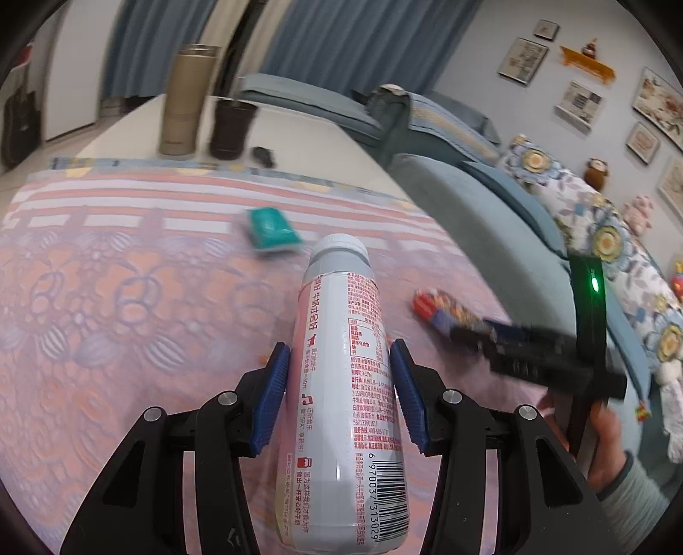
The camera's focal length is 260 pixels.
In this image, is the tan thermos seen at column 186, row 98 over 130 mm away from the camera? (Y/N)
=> Y
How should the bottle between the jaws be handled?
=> Grip gently and keep it upright.
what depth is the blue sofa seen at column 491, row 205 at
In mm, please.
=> Estimated at 818 mm.
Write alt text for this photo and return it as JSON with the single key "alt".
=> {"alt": "Gripper holding a labelled bottle above a pink patterned tablecloth in a living room"}
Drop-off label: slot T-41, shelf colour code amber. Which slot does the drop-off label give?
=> The label gives slot T-41.
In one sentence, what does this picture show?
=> A black gripper with blue pads holds a white-capped bottle over a table with a patterned pink cloth, in a living room with a light blue sofa.
